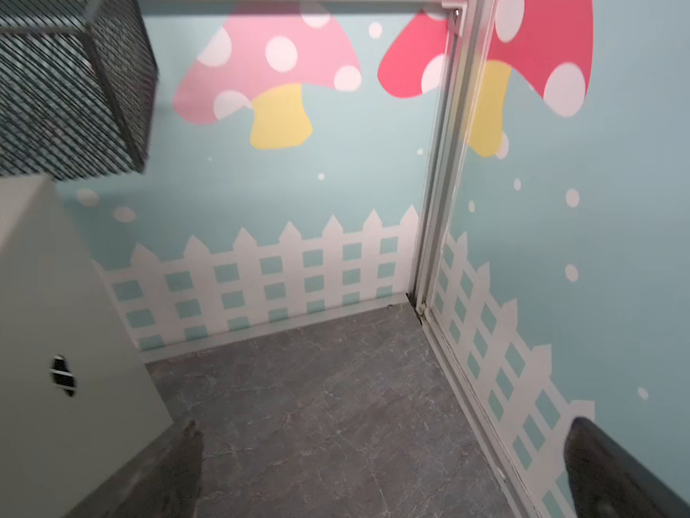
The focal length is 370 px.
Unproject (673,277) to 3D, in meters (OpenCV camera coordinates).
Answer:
(0.226, 0.012, 0.234)

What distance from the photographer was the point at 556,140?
1.029 feet

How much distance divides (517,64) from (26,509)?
0.44 meters

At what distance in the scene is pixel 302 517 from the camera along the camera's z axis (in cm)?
41.1

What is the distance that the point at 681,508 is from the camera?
6.2 cm

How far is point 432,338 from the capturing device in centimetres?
61.5

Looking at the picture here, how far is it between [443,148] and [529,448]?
36.2 centimetres

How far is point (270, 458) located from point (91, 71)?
0.40 m

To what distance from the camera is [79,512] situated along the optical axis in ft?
0.24

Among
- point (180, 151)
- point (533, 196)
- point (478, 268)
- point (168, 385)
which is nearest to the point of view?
point (533, 196)

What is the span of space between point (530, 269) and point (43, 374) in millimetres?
386

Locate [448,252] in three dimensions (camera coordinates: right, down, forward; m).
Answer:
(0.161, -0.011, 0.558)

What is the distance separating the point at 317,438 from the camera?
46.7 centimetres

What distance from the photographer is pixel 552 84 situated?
30.6 centimetres

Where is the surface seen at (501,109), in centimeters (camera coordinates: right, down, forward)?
(17.1, -15.2, 37.9)

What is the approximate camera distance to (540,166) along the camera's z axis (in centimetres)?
33.9

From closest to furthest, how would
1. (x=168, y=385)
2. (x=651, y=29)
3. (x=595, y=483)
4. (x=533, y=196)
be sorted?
1. (x=595, y=483)
2. (x=651, y=29)
3. (x=533, y=196)
4. (x=168, y=385)

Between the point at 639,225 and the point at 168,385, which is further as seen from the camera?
the point at 168,385

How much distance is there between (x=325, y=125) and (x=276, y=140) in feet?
0.20

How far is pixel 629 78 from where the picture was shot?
0.24 meters

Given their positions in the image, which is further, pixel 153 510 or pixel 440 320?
pixel 440 320

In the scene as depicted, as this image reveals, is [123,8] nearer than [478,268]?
Yes

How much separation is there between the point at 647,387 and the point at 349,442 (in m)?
0.32
